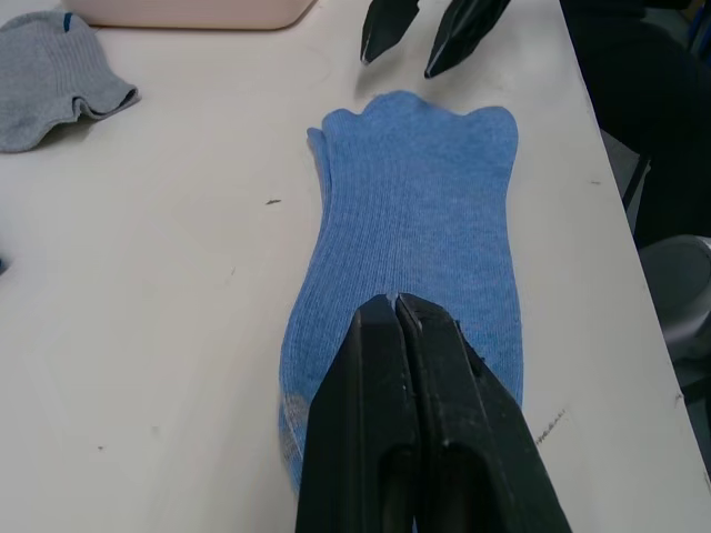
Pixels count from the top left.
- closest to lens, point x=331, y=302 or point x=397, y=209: point x=331, y=302
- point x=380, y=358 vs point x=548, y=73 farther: point x=548, y=73
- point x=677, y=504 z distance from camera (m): 0.122
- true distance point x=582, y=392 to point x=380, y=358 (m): 0.108
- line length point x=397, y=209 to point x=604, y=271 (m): 0.089
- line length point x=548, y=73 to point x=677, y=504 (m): 0.255
